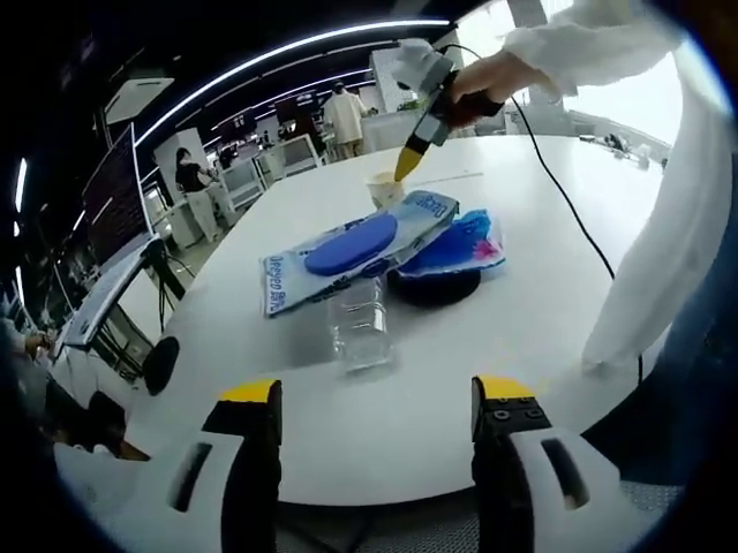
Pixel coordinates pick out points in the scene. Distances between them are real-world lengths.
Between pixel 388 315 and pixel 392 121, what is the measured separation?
167.5 cm

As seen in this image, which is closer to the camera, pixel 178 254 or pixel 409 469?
pixel 409 469

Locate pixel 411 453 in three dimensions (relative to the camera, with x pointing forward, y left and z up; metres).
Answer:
(0.143, -0.025, -0.132)

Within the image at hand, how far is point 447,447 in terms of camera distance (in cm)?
14.0

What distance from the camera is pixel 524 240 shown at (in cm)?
30.6

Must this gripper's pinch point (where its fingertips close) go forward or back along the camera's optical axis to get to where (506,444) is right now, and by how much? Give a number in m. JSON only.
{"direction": "back", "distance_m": 0.069}

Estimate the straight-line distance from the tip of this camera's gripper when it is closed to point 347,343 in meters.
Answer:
0.083

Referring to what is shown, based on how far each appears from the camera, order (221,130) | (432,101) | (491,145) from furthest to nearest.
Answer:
1. (221,130)
2. (491,145)
3. (432,101)

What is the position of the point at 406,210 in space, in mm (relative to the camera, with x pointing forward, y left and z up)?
(272, -34, 74)

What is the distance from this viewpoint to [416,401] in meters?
0.177

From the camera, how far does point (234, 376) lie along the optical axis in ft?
0.754

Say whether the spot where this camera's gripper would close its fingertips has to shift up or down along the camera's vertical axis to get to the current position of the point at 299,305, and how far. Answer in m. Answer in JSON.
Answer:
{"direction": "up", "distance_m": 0.022}

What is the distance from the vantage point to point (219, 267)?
18.25 inches

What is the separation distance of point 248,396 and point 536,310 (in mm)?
256

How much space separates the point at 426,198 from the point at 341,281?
0.431 feet

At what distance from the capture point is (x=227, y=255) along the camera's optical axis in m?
0.505

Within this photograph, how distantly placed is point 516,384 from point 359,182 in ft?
2.240

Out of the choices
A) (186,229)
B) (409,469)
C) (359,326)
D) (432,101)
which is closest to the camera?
(409,469)

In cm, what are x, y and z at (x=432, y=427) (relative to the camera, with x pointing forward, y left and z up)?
(15.6, -4.3, -11.7)

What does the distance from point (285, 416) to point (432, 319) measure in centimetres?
17.4

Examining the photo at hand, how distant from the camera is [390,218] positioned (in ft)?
0.875

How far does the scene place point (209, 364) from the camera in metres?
0.248

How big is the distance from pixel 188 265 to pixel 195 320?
3254 millimetres

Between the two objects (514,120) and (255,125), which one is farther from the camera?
(255,125)

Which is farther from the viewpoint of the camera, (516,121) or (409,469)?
(516,121)

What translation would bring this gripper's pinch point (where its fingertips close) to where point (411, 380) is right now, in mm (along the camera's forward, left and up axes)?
(69, -32, -41)

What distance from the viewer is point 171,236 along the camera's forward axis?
10.448ft
